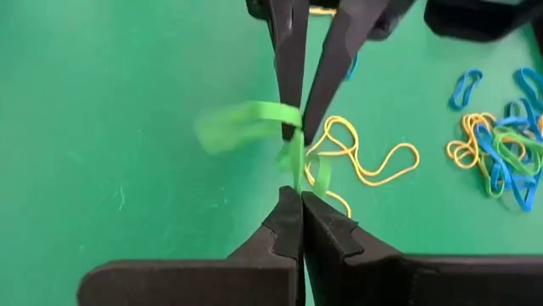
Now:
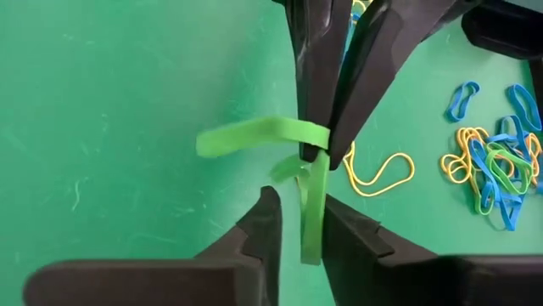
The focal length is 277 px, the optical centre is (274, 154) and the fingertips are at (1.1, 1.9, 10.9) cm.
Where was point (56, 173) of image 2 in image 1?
[105, 181]
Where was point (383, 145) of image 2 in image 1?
[386, 137]
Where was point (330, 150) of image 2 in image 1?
[304, 128]
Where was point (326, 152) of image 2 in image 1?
[301, 130]
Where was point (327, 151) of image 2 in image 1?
[301, 129]
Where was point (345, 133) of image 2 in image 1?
[315, 111]
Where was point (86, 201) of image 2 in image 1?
[130, 202]
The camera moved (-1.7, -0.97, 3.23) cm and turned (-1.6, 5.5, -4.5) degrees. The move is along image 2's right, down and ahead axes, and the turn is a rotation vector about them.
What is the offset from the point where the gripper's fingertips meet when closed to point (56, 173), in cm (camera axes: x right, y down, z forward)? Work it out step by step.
In image 1: (105, 181)
Lens distortion: small
Corrected for the turn = (105, 181) rotated by (1.6, -5.5, 4.5) degrees = (65, 159)
Parallax in y = 159 - 173 = -14 px
Pixels from centre = 159 - 154 = 5 px
Depth = (focal length * move down - pixels from centre * move ahead) / parallax = (277 * (-0.97) - 5 * 3.23) / (-14) = (-268.69 - 16.15) / (-14) = -284.84 / (-14) = 20.3 cm
Right of the camera ~ -16.3 cm
Down from the camera ~ 1.4 cm
From the fingertips = (right, down, depth) - fingertips = (-16.3, 1.4, 20.3) - (1.1, 1.9, 10.9) = (-17.4, -0.5, 9.4) cm
If I closed now, would that point be between the fingertips? no
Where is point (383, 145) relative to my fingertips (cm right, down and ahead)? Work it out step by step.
In image 1: (386, 137)
Lens distortion: small
Corrected for the turn = (386, 137) rotated by (1.6, -5.5, 4.5) degrees = (358, 137)
Parallax in x = 358 - 383 = -25 px
Pixels from centre = 358 - 274 = 84 px
Depth = (focal length * move right - pixels from centre * move ahead) / parallax = (277 * (-1.7) - 84 * 3.23) / (-25) = (-470.9 - 271.32) / (-25) = -742.22 / (-25) = 29.7 cm
Right of the camera = (x - centre x) * depth / focal length = (383 - 274) * 29.7 / 277 = 11.7 cm
Down from the camera = (y - centre y) * depth / focal length = (145 - 154) * 29.7 / 277 = -1.0 cm
From the fingertips = (right, down, depth) - fingertips = (11.7, -1.0, 29.7) - (1.1, 1.9, 10.9) = (10.6, -2.9, 18.8) cm
If I closed now, would that point be between the fingertips? no
